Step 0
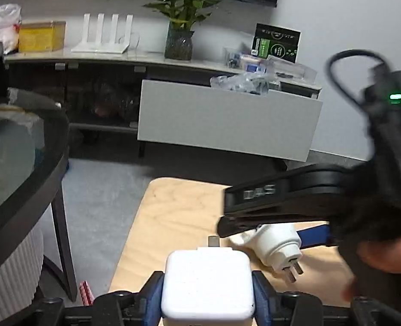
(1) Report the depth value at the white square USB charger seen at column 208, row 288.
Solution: 118 mm
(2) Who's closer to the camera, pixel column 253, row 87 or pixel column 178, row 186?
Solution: pixel column 178, row 186
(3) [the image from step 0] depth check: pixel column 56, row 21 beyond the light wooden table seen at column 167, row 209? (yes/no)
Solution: yes
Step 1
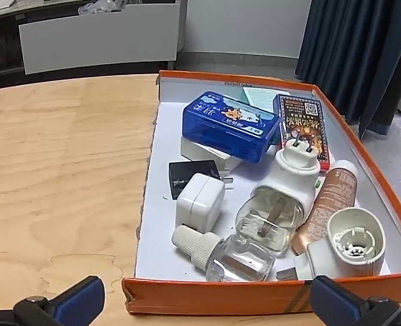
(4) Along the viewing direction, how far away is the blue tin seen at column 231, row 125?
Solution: 251 mm
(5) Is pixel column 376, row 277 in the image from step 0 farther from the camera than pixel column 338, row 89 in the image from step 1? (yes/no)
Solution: no
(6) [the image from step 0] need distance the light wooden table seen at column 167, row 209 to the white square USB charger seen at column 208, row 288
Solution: 208 mm
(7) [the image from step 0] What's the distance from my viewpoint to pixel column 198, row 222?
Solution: 309 mm
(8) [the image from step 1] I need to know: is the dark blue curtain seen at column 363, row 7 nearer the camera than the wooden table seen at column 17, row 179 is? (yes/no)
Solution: no
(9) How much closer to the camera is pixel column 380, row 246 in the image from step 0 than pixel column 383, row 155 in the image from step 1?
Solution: 1058 mm
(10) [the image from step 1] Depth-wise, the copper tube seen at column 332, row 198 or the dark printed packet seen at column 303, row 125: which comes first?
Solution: the copper tube
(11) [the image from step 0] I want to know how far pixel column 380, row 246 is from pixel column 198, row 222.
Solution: 190 mm
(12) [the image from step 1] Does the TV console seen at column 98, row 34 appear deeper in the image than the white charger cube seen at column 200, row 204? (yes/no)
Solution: yes
